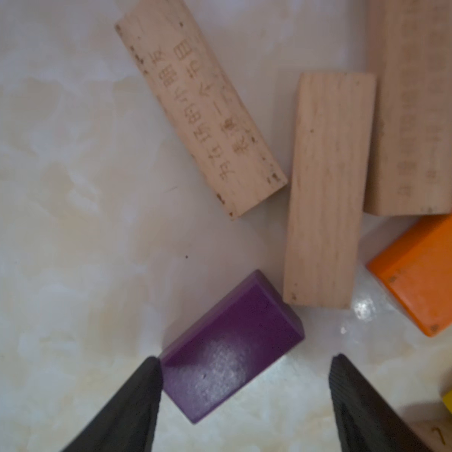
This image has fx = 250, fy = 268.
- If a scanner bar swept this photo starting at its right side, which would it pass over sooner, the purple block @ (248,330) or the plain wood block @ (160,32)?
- The purple block
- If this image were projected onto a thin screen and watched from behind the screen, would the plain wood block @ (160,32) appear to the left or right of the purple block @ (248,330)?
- Right
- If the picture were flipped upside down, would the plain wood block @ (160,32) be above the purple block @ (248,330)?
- No
